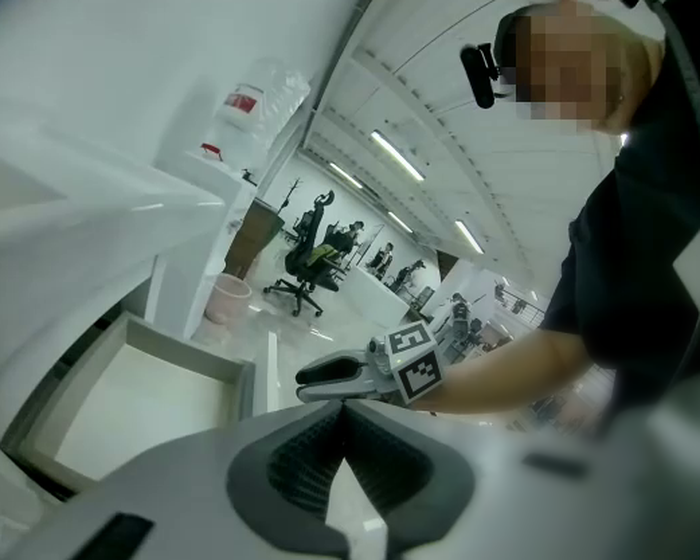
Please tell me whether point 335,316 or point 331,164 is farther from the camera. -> point 331,164
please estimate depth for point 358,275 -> about 3.8 m
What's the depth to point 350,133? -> about 3.7 m
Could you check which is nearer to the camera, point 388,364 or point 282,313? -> point 388,364
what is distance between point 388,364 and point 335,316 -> about 2.5 m
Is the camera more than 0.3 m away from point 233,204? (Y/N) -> Y
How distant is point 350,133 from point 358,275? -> about 2.9 m
